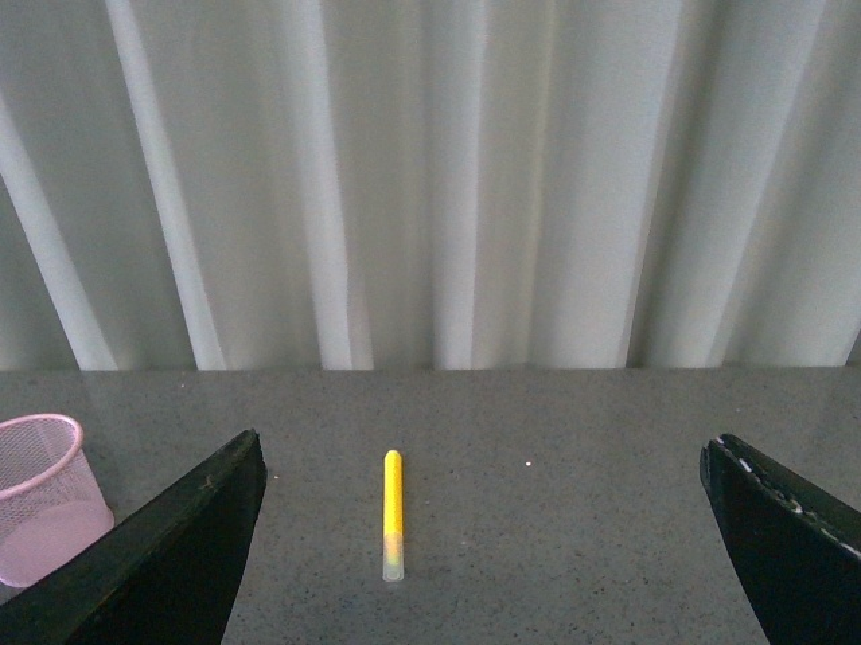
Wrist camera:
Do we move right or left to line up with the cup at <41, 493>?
With respect to the fingers, the cup at <41, 493> is located on the left.
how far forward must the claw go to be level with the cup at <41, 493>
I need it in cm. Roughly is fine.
Along where the gripper points, the separation between its tips and the cup at <41, 493> is 18 centimetres.
